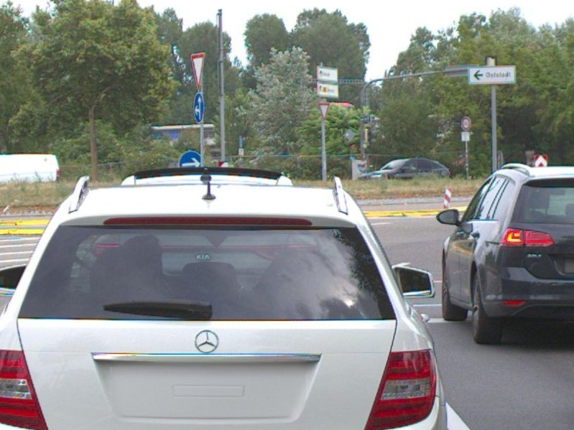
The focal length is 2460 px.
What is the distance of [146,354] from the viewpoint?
8.30 metres

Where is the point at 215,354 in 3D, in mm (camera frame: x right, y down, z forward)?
(-242, 469, 8296)

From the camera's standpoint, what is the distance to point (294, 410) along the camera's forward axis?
833cm

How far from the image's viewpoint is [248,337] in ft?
27.3

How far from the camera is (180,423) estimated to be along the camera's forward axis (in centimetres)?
830

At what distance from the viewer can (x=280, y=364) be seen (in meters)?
8.30

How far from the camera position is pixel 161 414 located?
326 inches

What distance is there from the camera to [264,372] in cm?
829

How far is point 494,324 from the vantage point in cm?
2035

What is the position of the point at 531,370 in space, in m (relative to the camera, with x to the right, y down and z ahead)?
(1.77, 1.12, 17.83)

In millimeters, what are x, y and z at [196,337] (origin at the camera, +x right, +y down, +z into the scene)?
(-307, 412, 8325)

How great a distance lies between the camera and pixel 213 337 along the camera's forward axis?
8.32m
